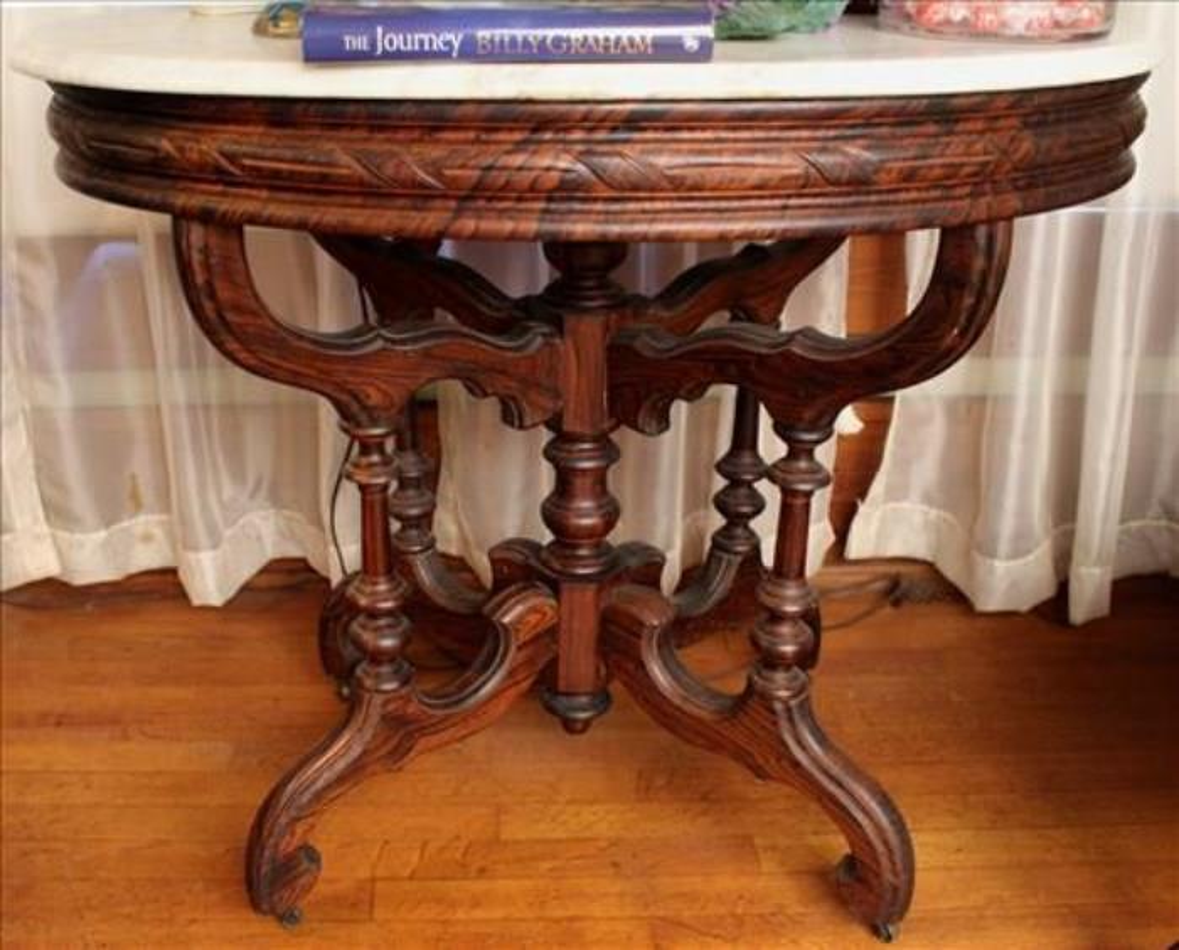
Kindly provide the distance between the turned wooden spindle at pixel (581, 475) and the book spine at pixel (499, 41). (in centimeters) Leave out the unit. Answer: 40.6
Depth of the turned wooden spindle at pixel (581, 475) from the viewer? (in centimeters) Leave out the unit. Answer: 151.5
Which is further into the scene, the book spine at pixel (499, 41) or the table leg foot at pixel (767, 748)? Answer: table leg foot
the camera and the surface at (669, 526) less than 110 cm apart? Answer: No
